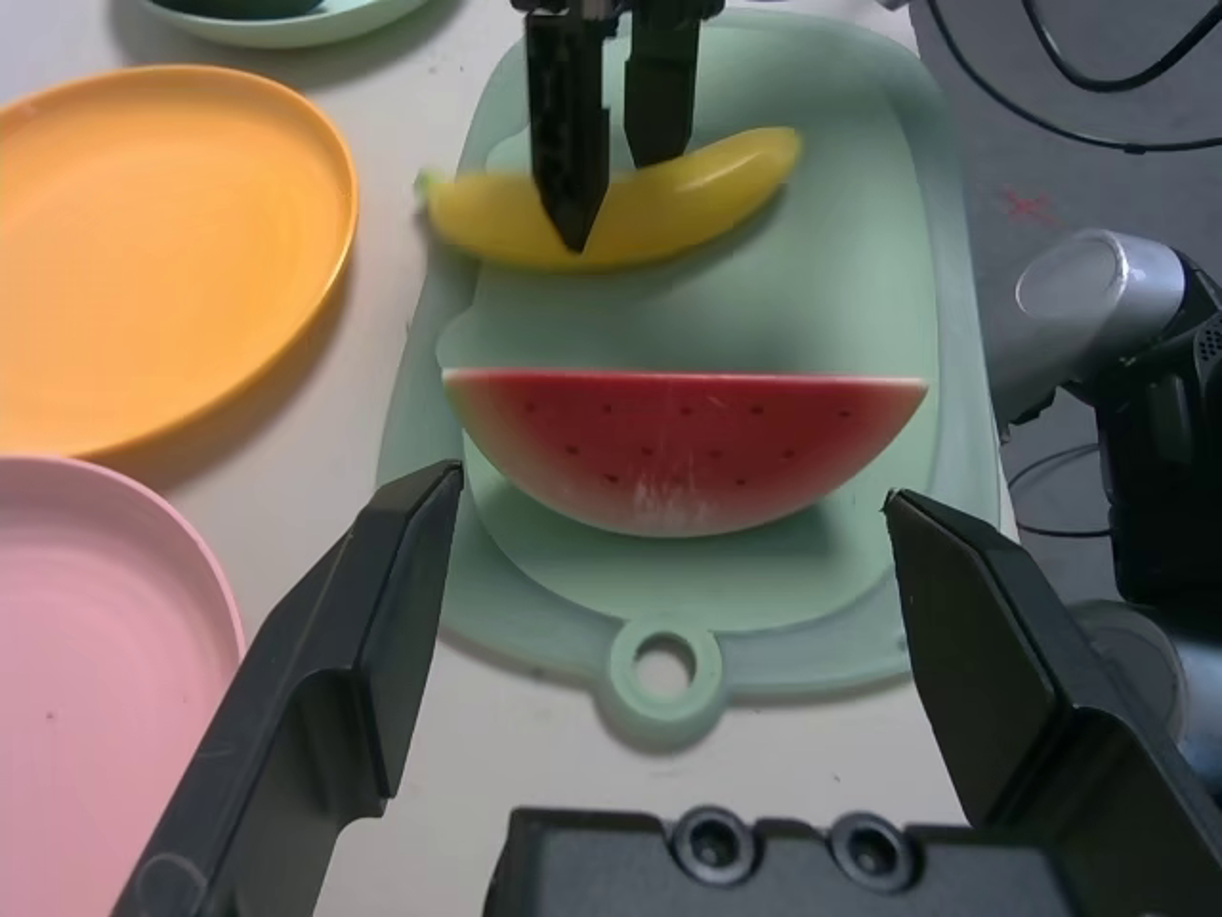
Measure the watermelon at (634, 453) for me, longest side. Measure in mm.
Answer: 109 mm
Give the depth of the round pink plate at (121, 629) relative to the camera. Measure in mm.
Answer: 246 mm
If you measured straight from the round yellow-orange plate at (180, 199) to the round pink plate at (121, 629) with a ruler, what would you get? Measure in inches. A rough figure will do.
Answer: 8 in
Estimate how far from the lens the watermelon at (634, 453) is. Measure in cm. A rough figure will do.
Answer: 21 cm
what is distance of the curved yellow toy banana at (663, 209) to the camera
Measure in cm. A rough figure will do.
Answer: 29 cm
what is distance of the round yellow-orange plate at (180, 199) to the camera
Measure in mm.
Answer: 331 mm
